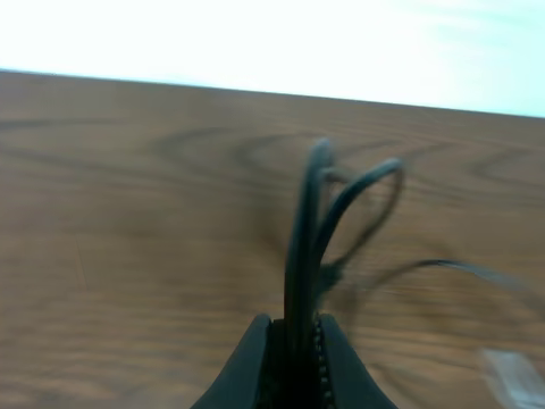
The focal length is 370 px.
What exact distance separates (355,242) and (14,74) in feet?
1.448

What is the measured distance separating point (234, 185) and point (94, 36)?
0.731ft

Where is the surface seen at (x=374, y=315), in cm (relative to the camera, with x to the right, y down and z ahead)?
(10.1, 11.0, 36.0)

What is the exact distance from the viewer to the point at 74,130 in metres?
0.422

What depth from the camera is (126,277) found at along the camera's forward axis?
0.351 meters

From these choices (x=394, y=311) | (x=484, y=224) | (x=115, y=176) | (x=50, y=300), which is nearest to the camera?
(x=50, y=300)

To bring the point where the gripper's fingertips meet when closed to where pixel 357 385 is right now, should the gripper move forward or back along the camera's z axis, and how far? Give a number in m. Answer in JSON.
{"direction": "back", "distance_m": 0.035}

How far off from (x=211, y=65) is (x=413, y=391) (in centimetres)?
41.1

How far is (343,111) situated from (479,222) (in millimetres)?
219

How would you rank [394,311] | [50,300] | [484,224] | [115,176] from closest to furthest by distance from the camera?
[50,300] → [394,311] → [115,176] → [484,224]

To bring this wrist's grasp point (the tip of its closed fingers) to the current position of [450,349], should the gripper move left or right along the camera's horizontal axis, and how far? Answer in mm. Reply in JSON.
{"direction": "right", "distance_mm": 170}

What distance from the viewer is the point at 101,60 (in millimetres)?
440

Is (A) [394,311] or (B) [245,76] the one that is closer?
(A) [394,311]

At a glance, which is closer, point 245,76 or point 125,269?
point 125,269

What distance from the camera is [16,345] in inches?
12.38

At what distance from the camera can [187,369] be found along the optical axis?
0.319m

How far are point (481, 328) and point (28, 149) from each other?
0.510 metres

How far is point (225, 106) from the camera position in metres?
0.464

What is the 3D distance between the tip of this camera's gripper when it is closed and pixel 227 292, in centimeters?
26.8

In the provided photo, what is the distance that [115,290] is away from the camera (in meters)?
0.344

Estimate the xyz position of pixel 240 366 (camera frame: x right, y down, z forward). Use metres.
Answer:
(-0.006, 0.030, 0.068)

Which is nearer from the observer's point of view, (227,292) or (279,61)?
(227,292)

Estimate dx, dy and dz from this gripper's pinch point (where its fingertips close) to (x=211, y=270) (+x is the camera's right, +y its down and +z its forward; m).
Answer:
(-0.064, 0.031, 0.268)

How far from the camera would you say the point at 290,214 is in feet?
1.319

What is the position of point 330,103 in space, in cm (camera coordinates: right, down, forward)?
(7.8, -13.4, 48.8)

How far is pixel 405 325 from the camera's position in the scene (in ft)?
1.175

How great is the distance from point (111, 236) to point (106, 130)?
13.3 cm
